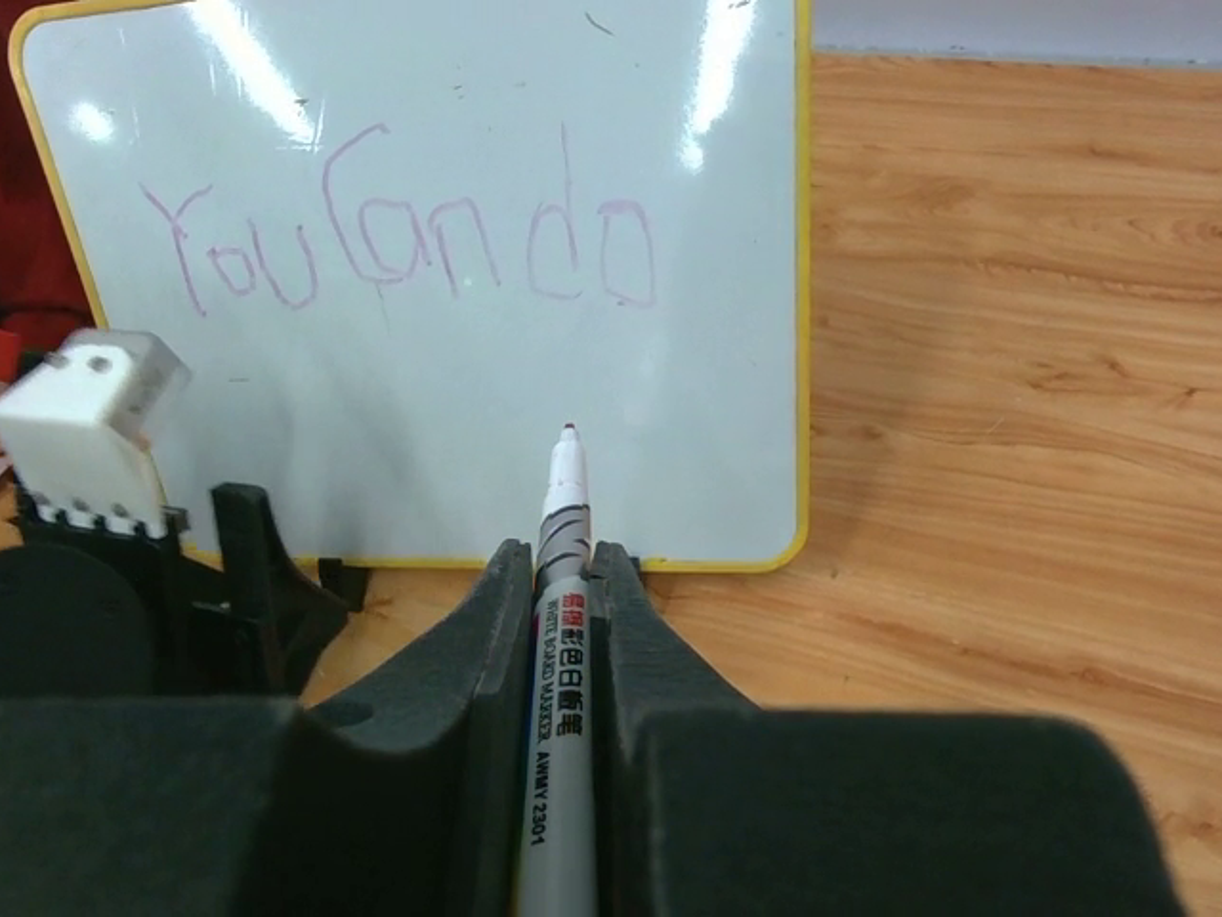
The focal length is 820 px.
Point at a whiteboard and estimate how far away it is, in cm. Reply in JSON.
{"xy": [438, 209], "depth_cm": 35.6}
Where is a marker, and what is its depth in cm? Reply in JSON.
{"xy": [556, 822], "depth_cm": 8.6}
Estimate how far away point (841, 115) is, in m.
0.592
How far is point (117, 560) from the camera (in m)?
0.304
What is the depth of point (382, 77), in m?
0.338
